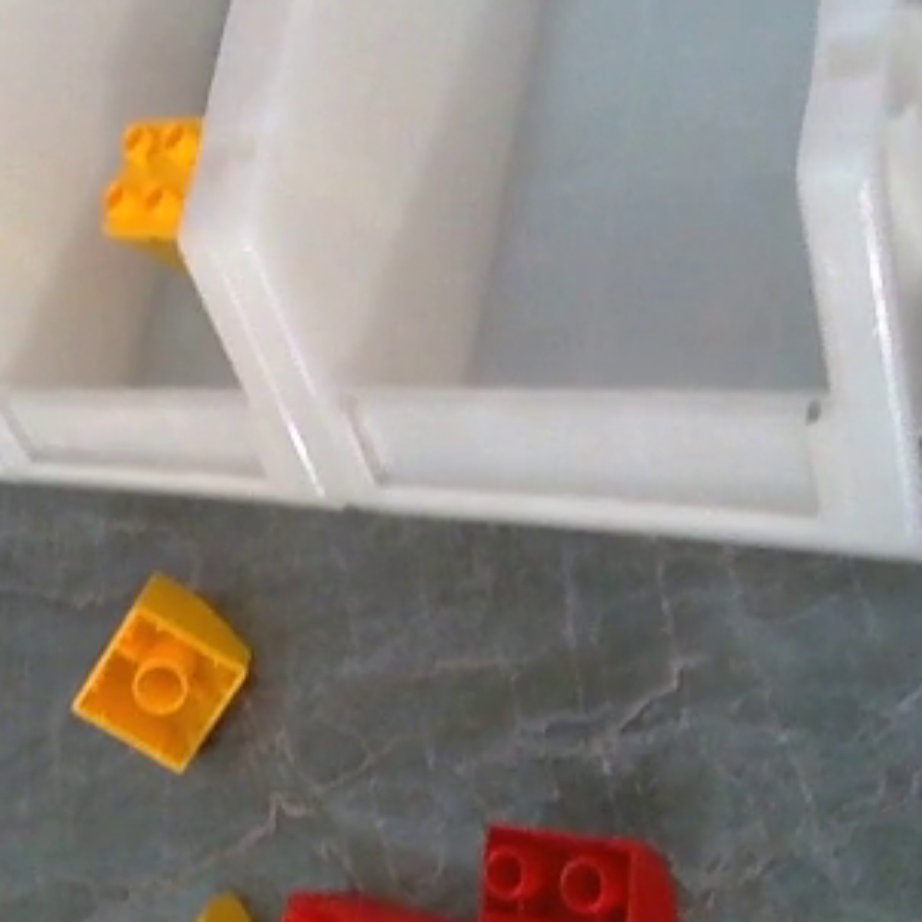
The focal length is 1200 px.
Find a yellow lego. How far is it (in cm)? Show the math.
Location: (173, 666)
Opposite edges: (127, 742), (210, 607)
Apparent size = sqrt((210 - 127)^2 + (742 - 607)^2) = 158 px
Physical size ≈ 3.9 cm
Depth = focal length * physical size / apparent size = 1200 * 3.9 / 158 = 29.6 cm
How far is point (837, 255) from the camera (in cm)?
16.0
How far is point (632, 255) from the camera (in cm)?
26.0
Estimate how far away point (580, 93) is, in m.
0.279
